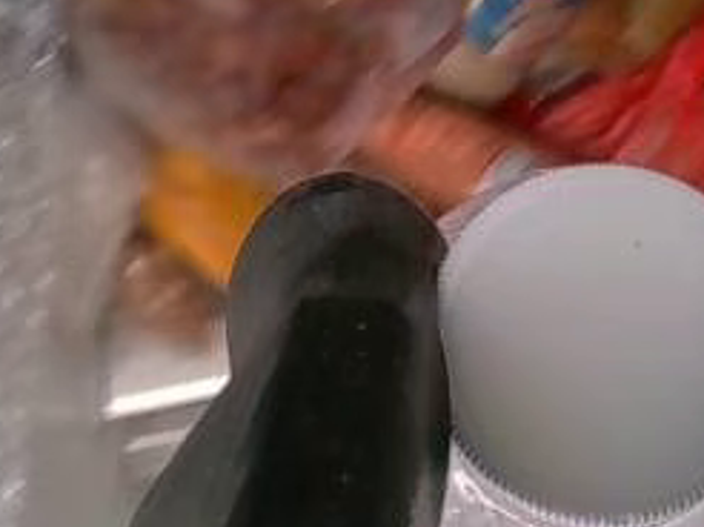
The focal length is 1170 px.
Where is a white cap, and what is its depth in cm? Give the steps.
Location: (610, 305)
Edges: (610, 167), (610, 525)
Apparent span = 525 - 167 = 358 px
Physical span ≈ 2.8 cm
Distance = focal length * physical span / apparent span = 1170 * 2.8 / 358 = 9.2 cm
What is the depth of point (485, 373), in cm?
8.9
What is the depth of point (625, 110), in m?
0.501
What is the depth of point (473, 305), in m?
0.091
